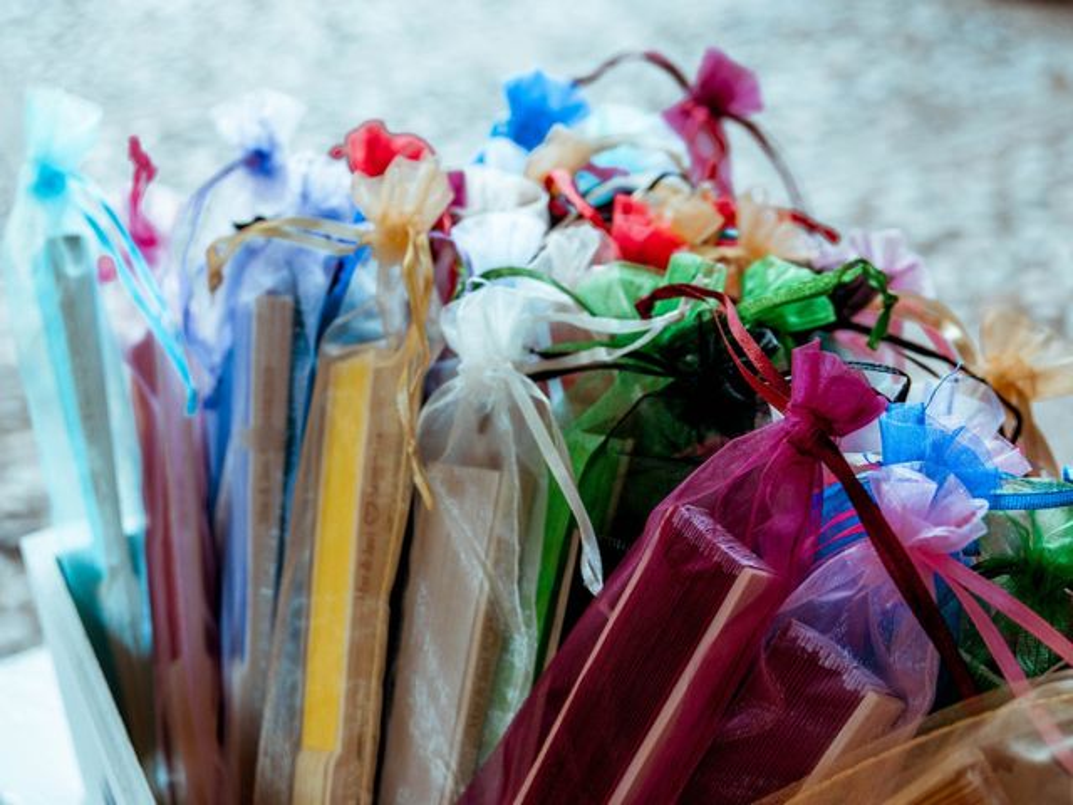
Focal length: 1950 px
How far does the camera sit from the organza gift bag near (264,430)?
I'd say 60.2 centimeters.

